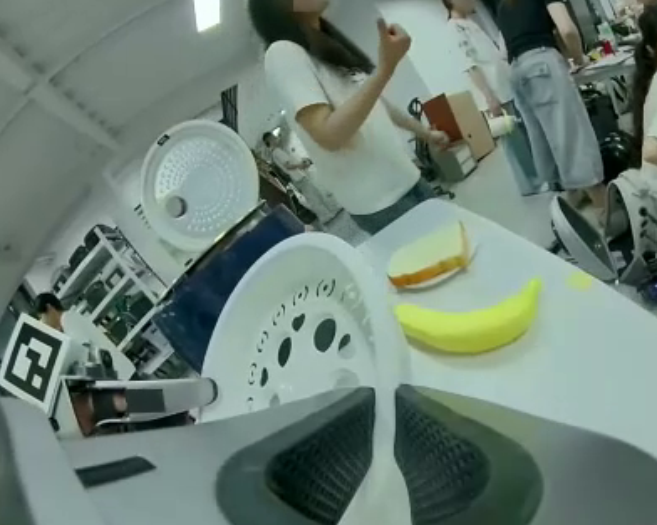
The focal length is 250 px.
Query: how far is the surface at (200,71) from the surface at (605,141) in real life
Result: It comes to 148.9 inches.
Query: Give the depth of the surface at (605,141) relative to the camera.
Result: Roughly 28.0 inches from the viewpoint.
Query: Give me the depth of the surface at (200,71).
Result: Somewhere near 98.8 inches.
Query: How far would I have to move to get from the surface at (176,86) to the surface at (215,185) in a straight line?
Result: Estimated: 123.3 inches.
